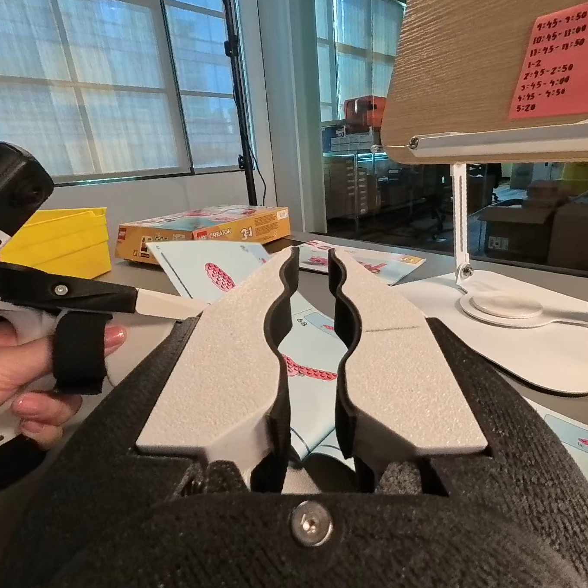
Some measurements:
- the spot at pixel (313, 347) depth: 29.7 cm.
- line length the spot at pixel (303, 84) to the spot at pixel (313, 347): 387.2 cm.
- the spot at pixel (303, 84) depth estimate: 348.0 cm.
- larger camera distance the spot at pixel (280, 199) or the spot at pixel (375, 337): The spot at pixel (280, 199).
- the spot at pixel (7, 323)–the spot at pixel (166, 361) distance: 17.3 cm.
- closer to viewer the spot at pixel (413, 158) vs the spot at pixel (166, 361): The spot at pixel (166, 361).
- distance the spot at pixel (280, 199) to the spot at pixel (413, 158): 367.1 cm.
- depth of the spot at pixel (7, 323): 20.3 cm.
